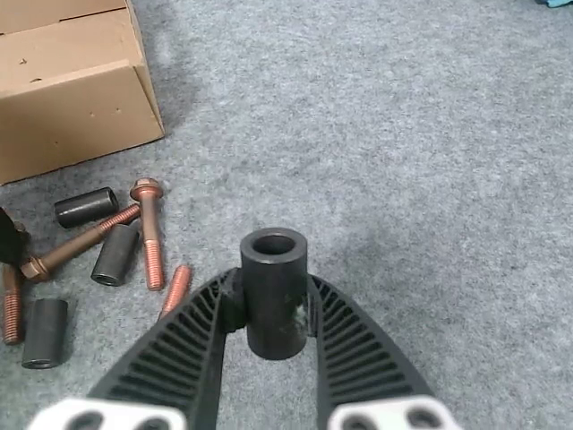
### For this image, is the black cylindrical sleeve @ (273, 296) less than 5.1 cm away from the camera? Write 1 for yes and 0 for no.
0

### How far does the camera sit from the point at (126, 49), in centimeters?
36.0 cm.

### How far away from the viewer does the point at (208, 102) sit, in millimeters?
326 mm.

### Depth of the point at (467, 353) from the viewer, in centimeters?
22.3 cm.

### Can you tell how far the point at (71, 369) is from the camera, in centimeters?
22.1 cm.

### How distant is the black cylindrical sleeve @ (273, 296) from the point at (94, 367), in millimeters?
160 mm.

